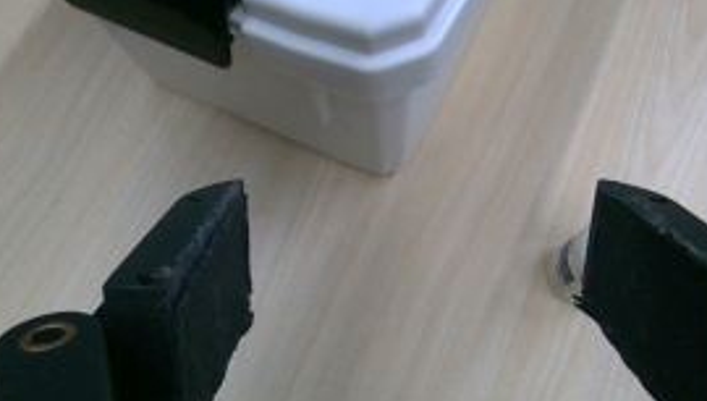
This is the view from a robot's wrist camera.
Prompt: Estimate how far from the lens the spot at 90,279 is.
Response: About 288 millimeters

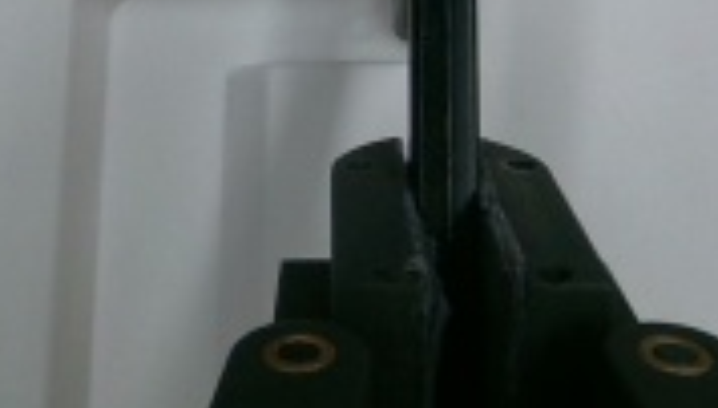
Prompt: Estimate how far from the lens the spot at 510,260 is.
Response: About 82 millimeters

